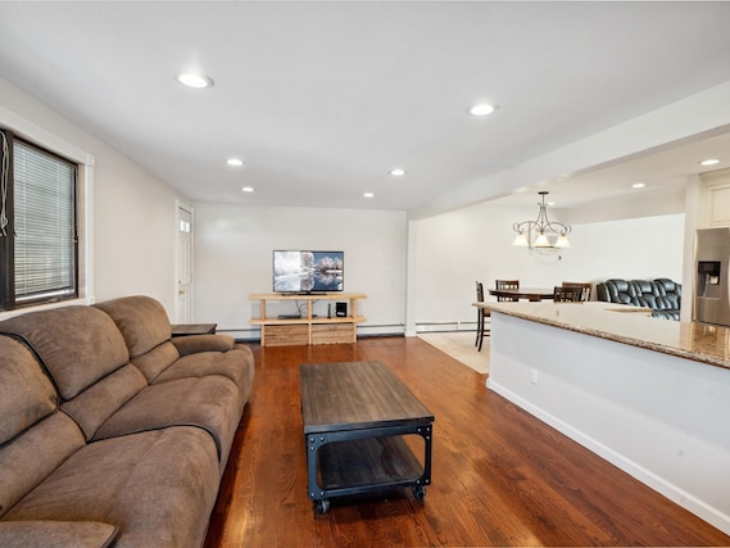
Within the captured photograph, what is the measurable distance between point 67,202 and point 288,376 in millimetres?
2659

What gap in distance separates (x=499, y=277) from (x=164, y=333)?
574 cm

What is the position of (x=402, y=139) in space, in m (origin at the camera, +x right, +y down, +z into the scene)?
(0.28, -1.00, 2.76)

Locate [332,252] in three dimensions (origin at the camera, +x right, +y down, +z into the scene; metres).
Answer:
(-0.54, -0.36, 6.20)

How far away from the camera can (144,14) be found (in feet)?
4.57

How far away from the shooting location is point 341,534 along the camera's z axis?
6.06 ft

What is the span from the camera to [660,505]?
2.06 m

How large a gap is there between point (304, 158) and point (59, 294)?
209cm

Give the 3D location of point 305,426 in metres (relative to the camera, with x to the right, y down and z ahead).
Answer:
(-0.32, 0.82, 1.99)

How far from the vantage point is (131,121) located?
2.49 meters

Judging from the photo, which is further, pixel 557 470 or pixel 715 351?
pixel 557 470

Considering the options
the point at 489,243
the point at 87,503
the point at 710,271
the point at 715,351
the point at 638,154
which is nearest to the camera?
the point at 87,503

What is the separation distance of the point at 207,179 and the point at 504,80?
11.3ft

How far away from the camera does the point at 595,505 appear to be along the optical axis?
2060 millimetres

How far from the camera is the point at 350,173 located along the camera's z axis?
3890 mm

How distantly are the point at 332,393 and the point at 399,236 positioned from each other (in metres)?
4.54

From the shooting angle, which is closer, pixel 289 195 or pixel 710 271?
pixel 710 271

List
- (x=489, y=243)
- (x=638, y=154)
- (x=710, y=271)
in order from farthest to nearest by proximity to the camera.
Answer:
(x=489, y=243), (x=710, y=271), (x=638, y=154)

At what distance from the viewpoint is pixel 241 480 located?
229 centimetres

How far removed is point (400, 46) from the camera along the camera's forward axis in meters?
1.57

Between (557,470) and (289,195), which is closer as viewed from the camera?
(557,470)

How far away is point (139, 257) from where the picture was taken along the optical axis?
11.8ft

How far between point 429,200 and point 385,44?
4027 millimetres
